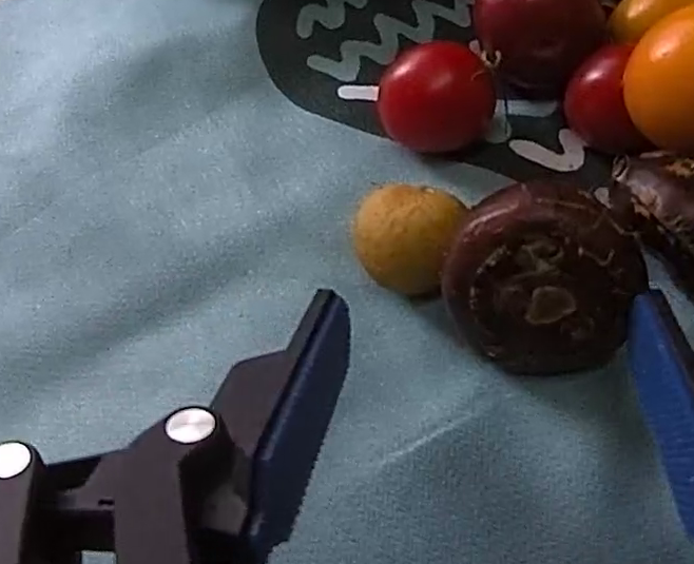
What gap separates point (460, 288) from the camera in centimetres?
12.7

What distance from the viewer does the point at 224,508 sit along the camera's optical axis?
7.7 centimetres

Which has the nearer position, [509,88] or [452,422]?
[452,422]

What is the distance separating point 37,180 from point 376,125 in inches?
4.28

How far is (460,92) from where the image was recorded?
0.518 ft

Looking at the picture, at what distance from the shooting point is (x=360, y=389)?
0.146 metres

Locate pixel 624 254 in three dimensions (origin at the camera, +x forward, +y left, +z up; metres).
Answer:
(0.117, -0.053, 0.004)

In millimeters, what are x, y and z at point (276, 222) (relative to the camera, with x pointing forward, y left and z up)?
(170, 18, 15)

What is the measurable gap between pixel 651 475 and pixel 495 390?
39 mm

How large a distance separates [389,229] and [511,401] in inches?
1.82

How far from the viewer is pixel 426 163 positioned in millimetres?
175

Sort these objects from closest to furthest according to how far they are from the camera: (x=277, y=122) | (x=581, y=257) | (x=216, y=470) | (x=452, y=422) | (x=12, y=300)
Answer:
(x=216, y=470) → (x=581, y=257) → (x=452, y=422) → (x=12, y=300) → (x=277, y=122)

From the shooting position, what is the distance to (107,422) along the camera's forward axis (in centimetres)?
14.9

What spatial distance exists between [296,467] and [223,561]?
0.020 meters

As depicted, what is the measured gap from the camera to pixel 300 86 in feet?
0.646

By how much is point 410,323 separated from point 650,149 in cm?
7.8

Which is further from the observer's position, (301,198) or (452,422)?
(301,198)

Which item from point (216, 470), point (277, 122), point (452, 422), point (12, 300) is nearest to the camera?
point (216, 470)

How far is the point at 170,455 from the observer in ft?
0.263

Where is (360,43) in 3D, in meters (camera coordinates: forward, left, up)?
(0.202, -0.003, 0.077)

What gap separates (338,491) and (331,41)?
14.1 centimetres

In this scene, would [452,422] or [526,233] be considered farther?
[452,422]

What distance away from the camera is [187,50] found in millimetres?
206
